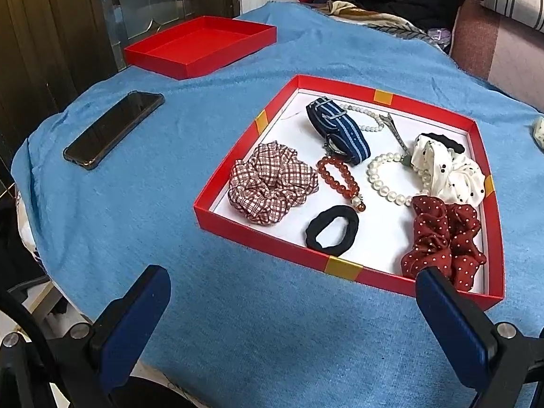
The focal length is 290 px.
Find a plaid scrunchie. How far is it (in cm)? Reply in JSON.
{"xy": [270, 182], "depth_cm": 24.0}
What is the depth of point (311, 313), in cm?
19.3
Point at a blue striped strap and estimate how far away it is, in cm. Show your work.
Pixel: (339, 130)
Edges: (316, 99), (362, 162)
Apparent size = sqrt((362 - 316)^2 + (162 - 99)^2) = 78 px
True size: about 7.9 cm
Distance = focal length * true size / apparent size = 290 * 7.9 / 78 = 29.4 cm
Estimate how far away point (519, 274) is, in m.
0.206
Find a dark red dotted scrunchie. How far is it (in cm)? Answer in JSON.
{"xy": [442, 236], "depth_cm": 20.8}
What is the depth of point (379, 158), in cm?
29.1
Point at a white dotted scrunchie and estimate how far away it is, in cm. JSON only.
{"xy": [452, 165], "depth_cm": 24.3}
